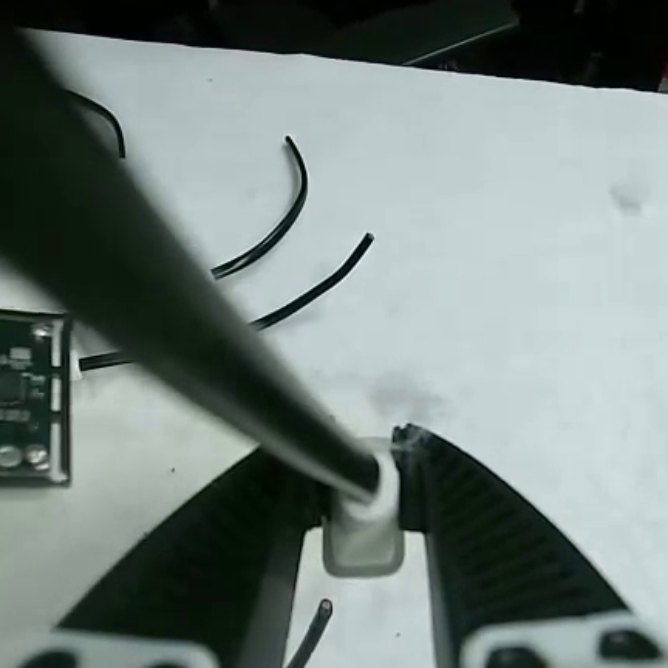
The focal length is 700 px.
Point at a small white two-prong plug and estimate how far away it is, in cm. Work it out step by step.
Location: (362, 545)
Endpoints: (333, 509), (398, 506)
Apparent size = √((398 - 333)² + (509 - 506)²) = 65 px
Physical size ≈ 1.1 cm
Depth = focal length · physical size / apparent size = 700 · 1.1 / 65 = 11.8 cm
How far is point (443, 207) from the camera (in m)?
0.349
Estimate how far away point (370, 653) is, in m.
0.207
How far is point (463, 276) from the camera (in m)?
0.317
